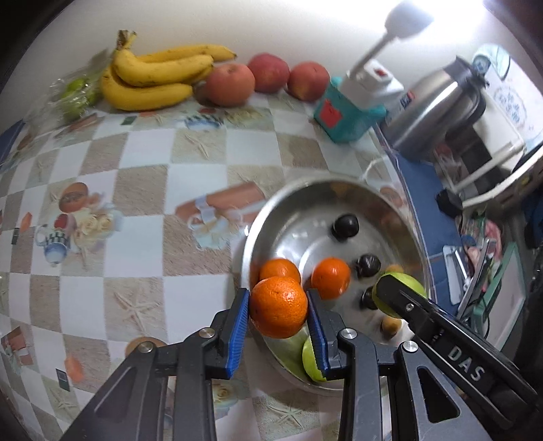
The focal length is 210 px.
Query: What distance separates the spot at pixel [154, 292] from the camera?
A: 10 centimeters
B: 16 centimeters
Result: B
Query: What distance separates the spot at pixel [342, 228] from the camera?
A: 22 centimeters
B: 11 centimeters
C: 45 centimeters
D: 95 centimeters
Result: A
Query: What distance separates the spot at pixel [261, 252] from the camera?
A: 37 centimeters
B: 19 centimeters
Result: B
